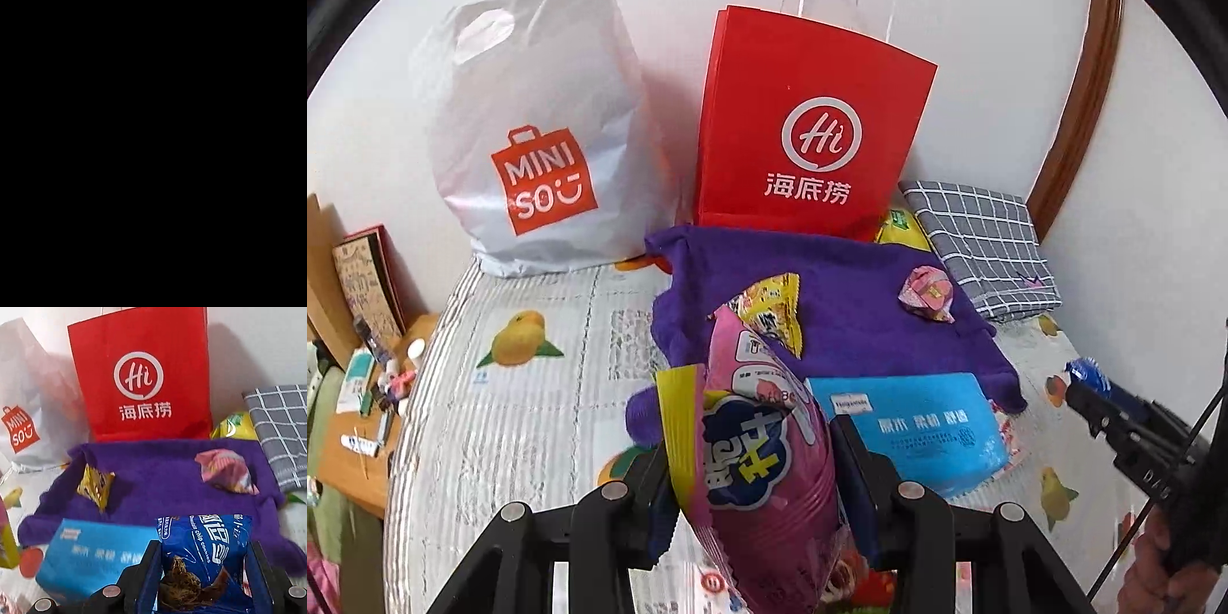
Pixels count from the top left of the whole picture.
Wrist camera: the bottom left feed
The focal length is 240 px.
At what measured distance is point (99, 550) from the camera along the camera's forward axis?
0.697 ft

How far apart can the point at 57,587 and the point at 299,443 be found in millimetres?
390

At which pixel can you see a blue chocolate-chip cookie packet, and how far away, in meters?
(206,564), 0.096 meters

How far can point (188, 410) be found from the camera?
1.281 ft

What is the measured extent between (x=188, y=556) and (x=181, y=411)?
0.321 m

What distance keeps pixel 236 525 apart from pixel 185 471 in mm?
276

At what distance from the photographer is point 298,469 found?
0.290m

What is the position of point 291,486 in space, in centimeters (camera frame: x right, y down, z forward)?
(18.9, 3.3, 28.3)

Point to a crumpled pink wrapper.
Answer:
(227, 472)

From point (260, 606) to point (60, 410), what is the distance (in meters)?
0.451

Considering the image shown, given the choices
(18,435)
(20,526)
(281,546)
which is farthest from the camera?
(18,435)

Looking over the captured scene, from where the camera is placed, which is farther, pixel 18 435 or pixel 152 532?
pixel 18 435

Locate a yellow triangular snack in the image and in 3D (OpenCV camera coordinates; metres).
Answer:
[95, 485], at (-0.084, 0.034, 0.330)

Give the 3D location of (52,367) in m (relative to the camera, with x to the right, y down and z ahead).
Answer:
(-0.211, -0.189, 0.421)

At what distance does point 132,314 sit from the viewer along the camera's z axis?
1.039 feet

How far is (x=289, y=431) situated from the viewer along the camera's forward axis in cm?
34.9

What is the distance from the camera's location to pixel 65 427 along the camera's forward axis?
0.446 meters

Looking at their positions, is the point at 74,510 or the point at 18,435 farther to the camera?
the point at 18,435

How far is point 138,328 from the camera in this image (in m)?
0.327

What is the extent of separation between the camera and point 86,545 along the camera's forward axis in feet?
0.722
